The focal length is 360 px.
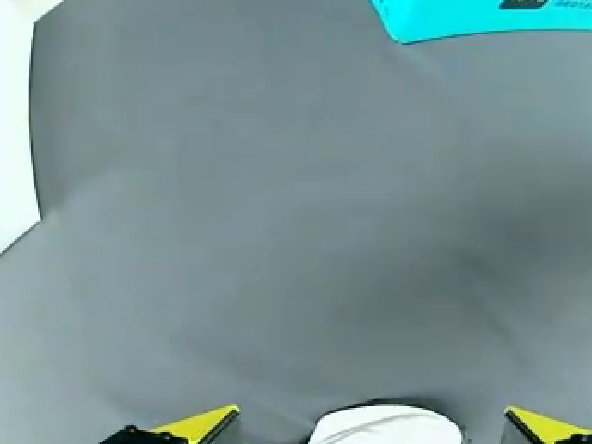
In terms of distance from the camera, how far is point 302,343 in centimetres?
28.5

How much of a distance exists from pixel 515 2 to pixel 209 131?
0.303 metres

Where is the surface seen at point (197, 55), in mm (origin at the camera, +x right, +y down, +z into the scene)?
(-102, -163, 319)

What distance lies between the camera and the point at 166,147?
311 mm

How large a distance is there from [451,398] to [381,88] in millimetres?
287

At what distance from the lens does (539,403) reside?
10.29 inches

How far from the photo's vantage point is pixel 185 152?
30.9 cm

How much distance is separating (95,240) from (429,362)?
1.067ft

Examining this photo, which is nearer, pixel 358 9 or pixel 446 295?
pixel 446 295

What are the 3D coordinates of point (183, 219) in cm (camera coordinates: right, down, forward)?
(-9.8, -0.5, 30.2)

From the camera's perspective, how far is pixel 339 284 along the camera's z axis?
11.34 inches

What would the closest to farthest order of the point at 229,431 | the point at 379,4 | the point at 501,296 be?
1. the point at 229,431
2. the point at 501,296
3. the point at 379,4

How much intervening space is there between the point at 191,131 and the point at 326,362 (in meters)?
0.232

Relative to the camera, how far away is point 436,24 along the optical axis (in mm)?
281

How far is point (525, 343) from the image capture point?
0.270m

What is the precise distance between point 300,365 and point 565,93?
1.273 feet

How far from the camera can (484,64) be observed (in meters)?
0.302

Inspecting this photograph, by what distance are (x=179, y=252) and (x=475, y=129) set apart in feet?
0.928

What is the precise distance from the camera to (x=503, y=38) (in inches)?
12.02

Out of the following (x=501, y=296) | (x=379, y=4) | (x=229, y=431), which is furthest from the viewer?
(x=379, y=4)

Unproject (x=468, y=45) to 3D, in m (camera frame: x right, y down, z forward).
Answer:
(0.161, -0.187, 0.306)

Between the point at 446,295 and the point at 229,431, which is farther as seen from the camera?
the point at 446,295

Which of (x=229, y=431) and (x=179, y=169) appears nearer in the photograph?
(x=229, y=431)
